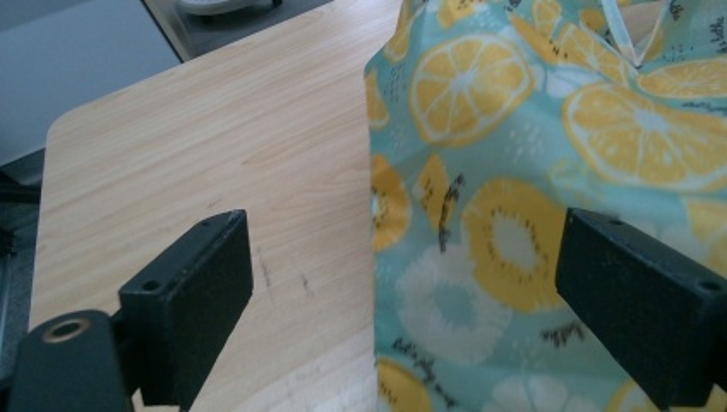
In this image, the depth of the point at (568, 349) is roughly 11.4cm.
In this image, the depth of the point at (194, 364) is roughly 7.1cm.
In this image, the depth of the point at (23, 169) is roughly 117.5cm.
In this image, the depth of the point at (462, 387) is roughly 13.4cm.
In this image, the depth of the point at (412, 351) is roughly 14.5cm.
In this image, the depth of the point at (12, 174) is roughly 116.0cm.
